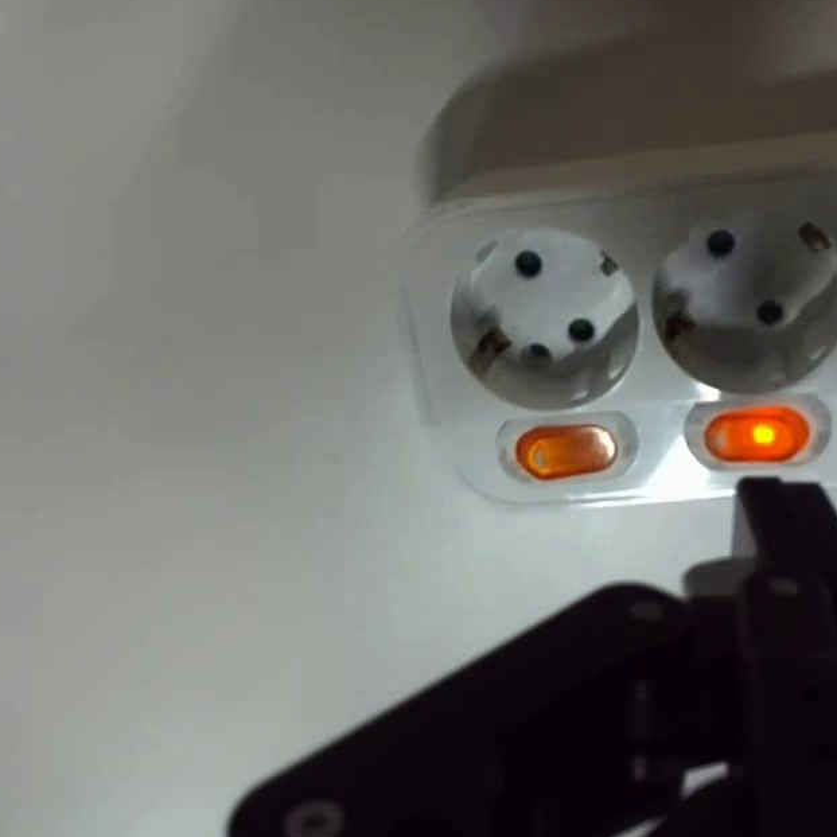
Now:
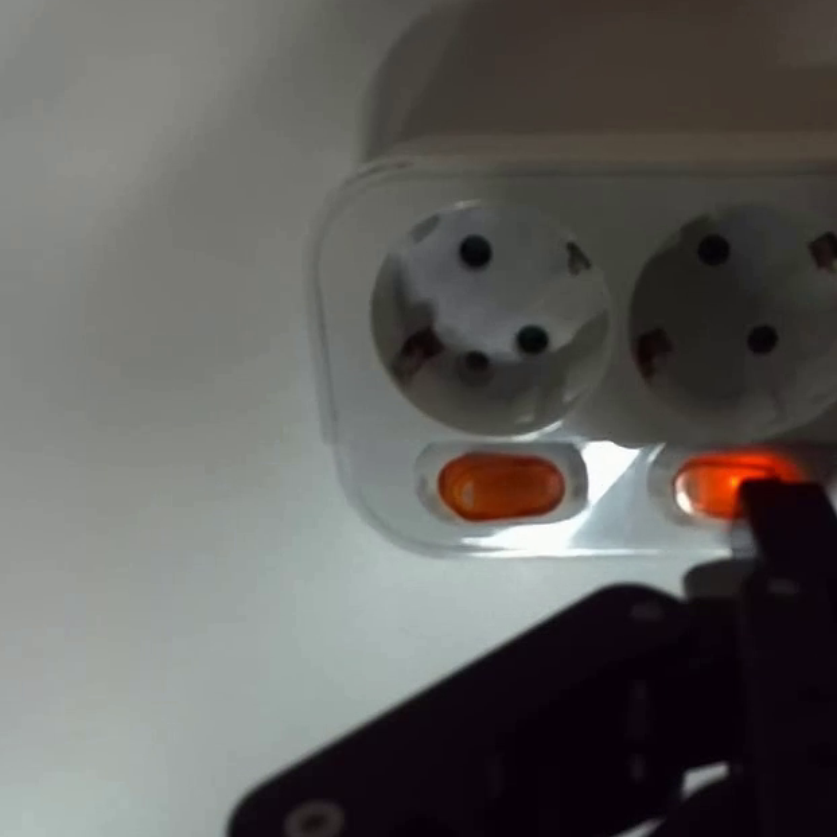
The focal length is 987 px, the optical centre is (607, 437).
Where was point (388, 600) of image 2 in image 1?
[487, 557]
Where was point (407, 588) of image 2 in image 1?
[501, 546]
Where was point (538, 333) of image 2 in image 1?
[585, 324]
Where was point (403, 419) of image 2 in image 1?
[483, 404]
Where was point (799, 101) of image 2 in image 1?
[787, 108]
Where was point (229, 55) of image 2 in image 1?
[320, 126]
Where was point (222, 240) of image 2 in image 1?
[327, 273]
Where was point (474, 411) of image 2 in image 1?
[539, 392]
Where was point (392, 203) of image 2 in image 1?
[458, 236]
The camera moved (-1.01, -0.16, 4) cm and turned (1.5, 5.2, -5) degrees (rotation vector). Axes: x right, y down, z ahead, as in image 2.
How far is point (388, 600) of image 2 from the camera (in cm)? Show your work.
Match in image 1: (487, 557)
Lens distortion: small
Corrected for the turn = (487, 557) rotated by (-1.5, -5.2, 5) degrees = (383, 570)
Disparity in y = 570 − 600 = -30 px
Pixels from centre = 570 − 437 = 133 px
Depth = (focal length × move down − pixels from centre × move ahead) / disparity = (987 × (-0.16) − 133 × 4) / (-30) = (-157.92 − 532) / (-30) = -689.92 / (-30) = 23.0 cm
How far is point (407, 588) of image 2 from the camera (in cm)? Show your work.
Match in image 1: (501, 546)
Lens distortion: small
Corrected for the turn = (501, 546) rotated by (-1.5, -5.2, 5) degrees = (398, 560)
Disparity in y = 560 − 588 = -28 px
Pixels from centre = 560 − 437 = 123 px
Depth = (focal length × move down − pixels from centre × move ahead) / disparity = (987 × (-0.16) − 123 × 4) / (-28) = (-157.92 − 492) / (-28) = -649.92 / (-28) = 23.2 cm
